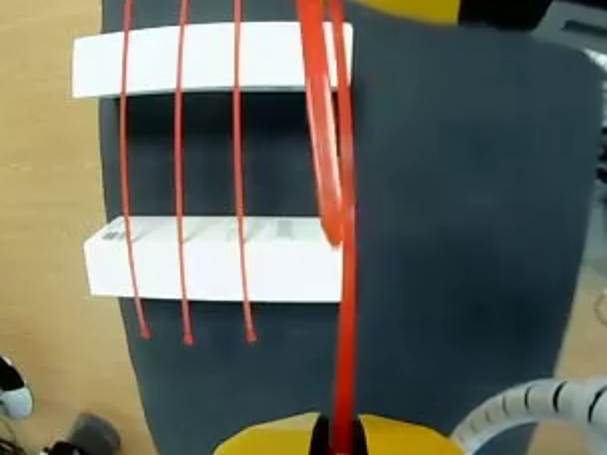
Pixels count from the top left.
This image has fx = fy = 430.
(1) Quick one: depth of the black mat at pixel (477,183)?
a) 13.3 inches
b) 20.7 inches
Solution: b
(2) If I'm looking through this camera, how far away is the spot at (571,91)?
a) 10.9 inches
b) 19.3 inches
c) 6.2 inches
Solution: b
(3) I'd like the distance from the camera to the spot at (453,337).
a) 11.5 inches
b) 5.7 inches
c) 23.0 inches
Solution: c
(4) i need the depth for the spot at (451,167)
a) 75.9 inches
b) 39.4 inches
c) 20.4 inches
d) 146.4 inches
Solution: c
(5) Length of the straight line joining the spot at (571,91) and the black mat at pixel (477,183)?
a) 8.0 inches
b) 2.2 inches
c) 4.2 inches
d) 1.1 inches
Solution: a
(6) is the camera less than 8 inches away from the spot at (481,201)
a) Yes
b) No
Solution: b
(7) the spot at (285,79) further from lens than the spot at (25,307)
a) No
b) Yes
Solution: a
(8) Can you estimate how far the spot at (453,337) is from the spot at (451,167)?
a) 31.5 inches
b) 10.0 inches
c) 17.7 inches
Solution: b
